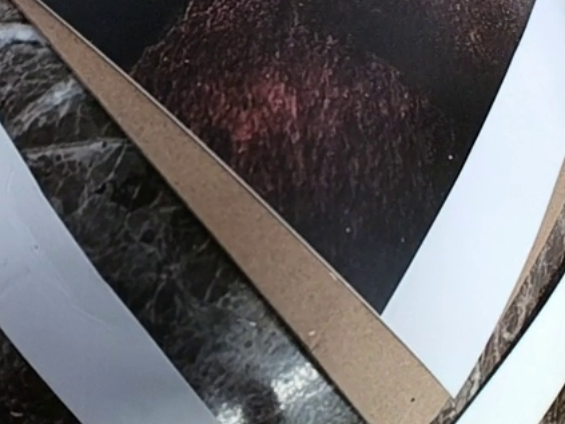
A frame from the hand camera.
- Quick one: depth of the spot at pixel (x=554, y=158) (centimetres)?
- About 17.1 centimetres.
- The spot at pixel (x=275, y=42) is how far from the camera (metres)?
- About 0.109 metres.
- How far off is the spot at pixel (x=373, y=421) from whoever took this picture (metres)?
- It's 0.121 metres away.
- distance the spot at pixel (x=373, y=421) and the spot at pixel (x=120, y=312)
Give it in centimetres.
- The distance is about 7.8 centimetres.
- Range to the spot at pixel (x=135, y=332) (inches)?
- I'd estimate 3.7 inches.
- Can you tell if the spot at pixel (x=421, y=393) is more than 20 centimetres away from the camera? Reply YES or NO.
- NO.
